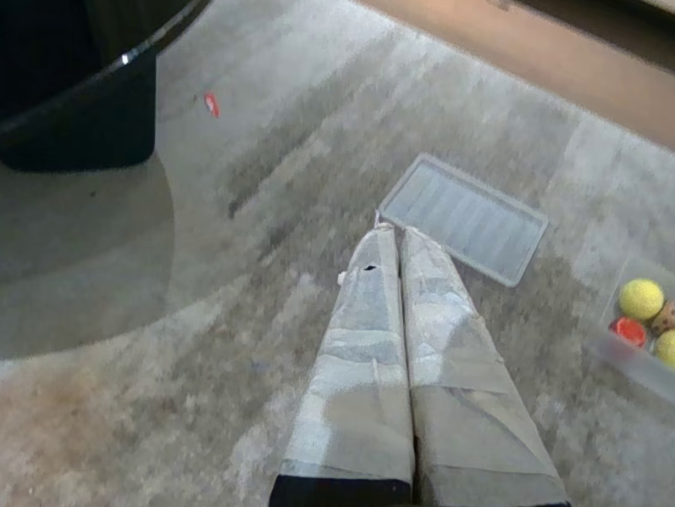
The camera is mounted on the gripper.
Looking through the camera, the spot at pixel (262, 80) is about 114.2 cm away.
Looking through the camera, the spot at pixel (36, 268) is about 82.6 cm away.
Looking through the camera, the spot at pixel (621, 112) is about 125.1 cm away.
